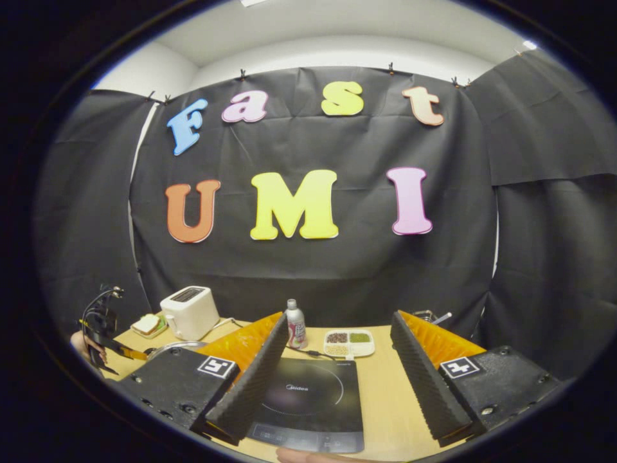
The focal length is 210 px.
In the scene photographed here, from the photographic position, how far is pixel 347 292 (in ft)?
2.540

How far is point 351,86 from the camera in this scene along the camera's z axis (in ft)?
2.570

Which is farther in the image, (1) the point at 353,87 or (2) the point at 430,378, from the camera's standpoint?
(1) the point at 353,87

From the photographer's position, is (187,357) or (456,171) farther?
(456,171)

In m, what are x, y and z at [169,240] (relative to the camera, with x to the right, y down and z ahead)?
(-0.726, 0.048, 0.889)

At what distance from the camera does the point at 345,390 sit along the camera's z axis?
0.307 metres

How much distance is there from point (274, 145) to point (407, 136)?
1.920 ft

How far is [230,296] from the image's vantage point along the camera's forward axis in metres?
0.844

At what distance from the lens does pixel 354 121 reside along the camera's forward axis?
2.560ft

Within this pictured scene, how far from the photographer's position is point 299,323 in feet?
1.797

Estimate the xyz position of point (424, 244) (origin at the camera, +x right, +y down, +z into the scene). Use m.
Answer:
(0.455, 0.055, 0.722)

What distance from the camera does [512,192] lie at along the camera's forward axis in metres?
0.512

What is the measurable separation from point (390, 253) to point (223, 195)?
0.755 m

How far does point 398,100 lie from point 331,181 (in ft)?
1.981

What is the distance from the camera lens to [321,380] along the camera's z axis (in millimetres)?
349

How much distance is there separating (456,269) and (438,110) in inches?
34.68

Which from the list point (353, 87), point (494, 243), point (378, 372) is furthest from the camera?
point (353, 87)

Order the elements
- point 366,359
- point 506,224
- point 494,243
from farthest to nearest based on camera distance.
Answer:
point 494,243, point 506,224, point 366,359

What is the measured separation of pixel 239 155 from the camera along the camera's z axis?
33.23 inches

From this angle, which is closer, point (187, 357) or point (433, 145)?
point (187, 357)

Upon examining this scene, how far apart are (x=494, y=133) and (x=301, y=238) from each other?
3.479ft

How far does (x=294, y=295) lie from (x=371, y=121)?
0.923 metres

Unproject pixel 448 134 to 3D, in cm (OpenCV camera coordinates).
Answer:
(61.5, -52.0, 68.2)
